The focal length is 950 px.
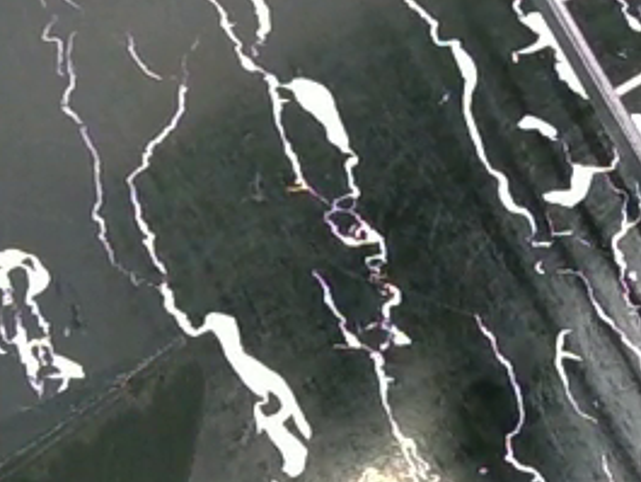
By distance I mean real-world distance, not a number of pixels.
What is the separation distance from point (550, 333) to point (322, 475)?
3.04 inches

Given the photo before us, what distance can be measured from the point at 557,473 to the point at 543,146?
0.310 ft

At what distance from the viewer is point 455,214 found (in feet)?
0.897

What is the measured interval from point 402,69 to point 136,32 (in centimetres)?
8.1

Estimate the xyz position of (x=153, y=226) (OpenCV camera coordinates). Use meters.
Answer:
(-0.048, -0.004, 0.290)

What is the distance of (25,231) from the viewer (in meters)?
0.298

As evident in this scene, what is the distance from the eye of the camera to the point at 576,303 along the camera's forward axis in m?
0.265

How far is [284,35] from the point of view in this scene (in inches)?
11.32

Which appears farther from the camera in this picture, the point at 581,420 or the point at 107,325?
the point at 107,325

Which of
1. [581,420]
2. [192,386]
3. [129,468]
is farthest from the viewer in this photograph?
[581,420]

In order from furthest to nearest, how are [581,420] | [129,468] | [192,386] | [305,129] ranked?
[305,129] → [581,420] → [192,386] → [129,468]

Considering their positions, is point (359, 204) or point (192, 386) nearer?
point (192, 386)

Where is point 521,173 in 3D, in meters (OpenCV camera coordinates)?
(0.058, -0.020, 0.271)

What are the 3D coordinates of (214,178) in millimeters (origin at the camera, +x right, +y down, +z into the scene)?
(-30, -18, 288)

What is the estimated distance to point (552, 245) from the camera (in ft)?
0.877

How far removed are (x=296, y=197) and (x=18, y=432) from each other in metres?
0.178

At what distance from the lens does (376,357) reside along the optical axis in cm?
27.5

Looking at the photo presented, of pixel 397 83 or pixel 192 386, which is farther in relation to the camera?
pixel 397 83

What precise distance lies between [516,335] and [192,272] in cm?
9.7

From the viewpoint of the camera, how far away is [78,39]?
29.9cm

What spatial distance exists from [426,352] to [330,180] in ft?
0.189

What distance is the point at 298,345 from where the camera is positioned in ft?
0.916

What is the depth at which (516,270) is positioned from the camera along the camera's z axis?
0.269 metres
